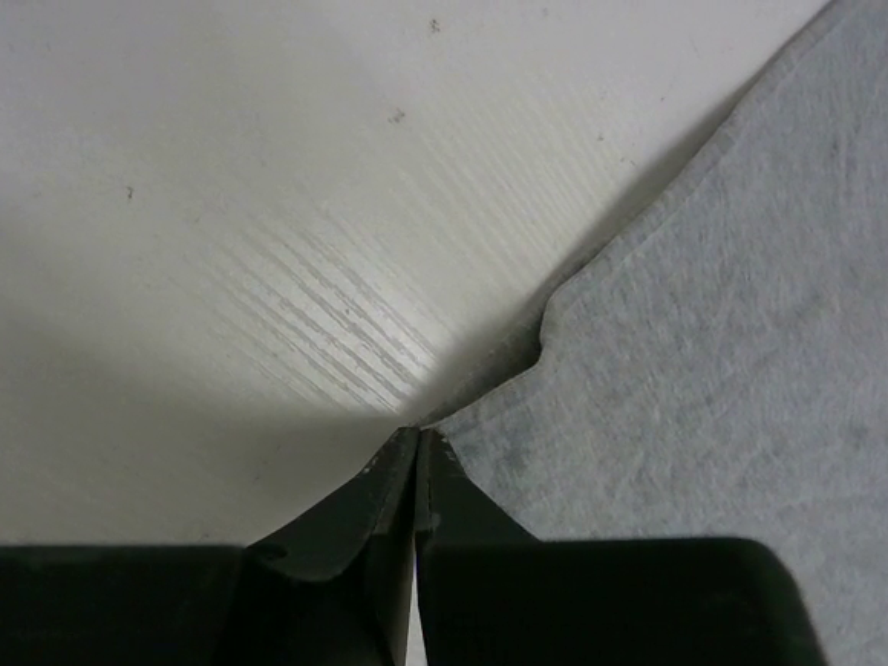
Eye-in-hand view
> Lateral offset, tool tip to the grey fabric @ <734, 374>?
My estimate is 11.7 cm to the right.
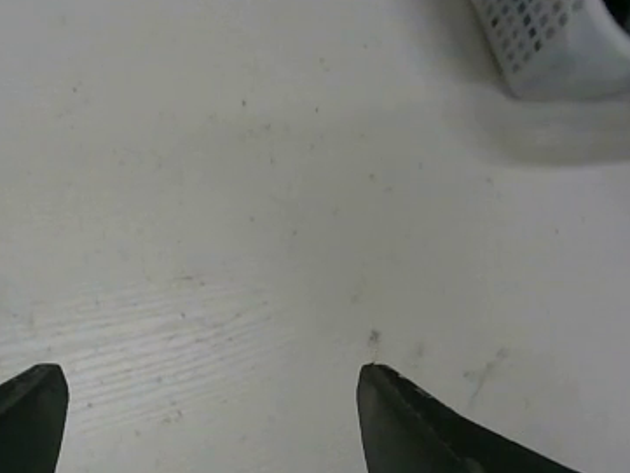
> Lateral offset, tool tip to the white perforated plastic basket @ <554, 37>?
My estimate is 22.7 cm to the right.
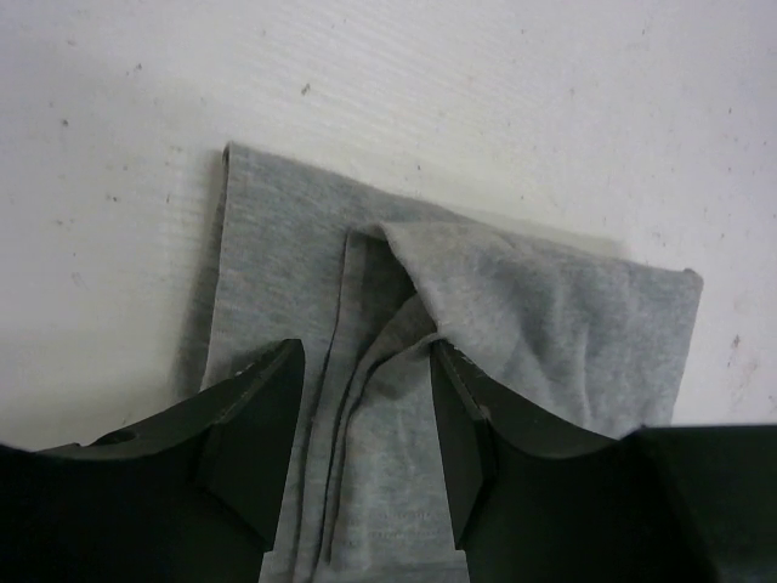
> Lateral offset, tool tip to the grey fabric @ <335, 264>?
My estimate is 1.0 cm to the left.
